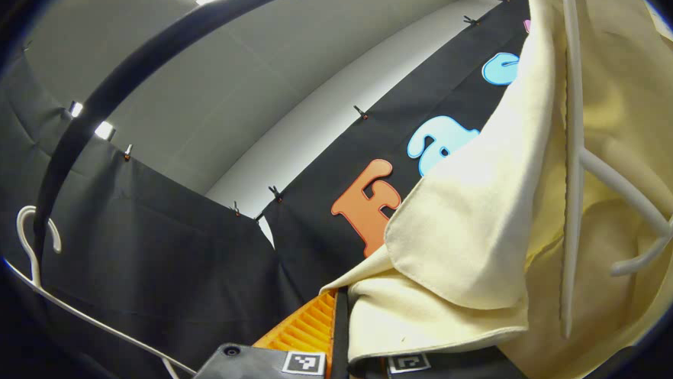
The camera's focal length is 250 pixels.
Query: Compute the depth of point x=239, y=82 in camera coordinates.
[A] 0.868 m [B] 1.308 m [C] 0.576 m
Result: [B] 1.308 m
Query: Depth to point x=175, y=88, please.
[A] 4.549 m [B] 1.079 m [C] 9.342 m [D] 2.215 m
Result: [B] 1.079 m
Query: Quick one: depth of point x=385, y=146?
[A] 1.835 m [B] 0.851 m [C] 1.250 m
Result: [B] 0.851 m
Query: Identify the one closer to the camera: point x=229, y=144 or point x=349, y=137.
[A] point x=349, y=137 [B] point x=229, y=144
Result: [A] point x=349, y=137
